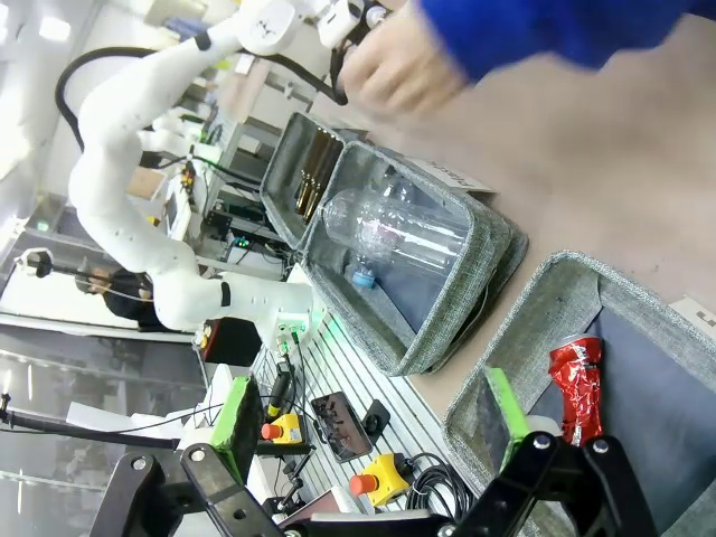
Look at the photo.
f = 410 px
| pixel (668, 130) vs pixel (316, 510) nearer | pixel (668, 130) |
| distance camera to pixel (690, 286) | 0.28m |
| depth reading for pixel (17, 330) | 3.04m |
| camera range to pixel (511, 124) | 0.48m |
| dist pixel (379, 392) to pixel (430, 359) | 0.36m |
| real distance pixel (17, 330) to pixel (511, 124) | 4.52m |
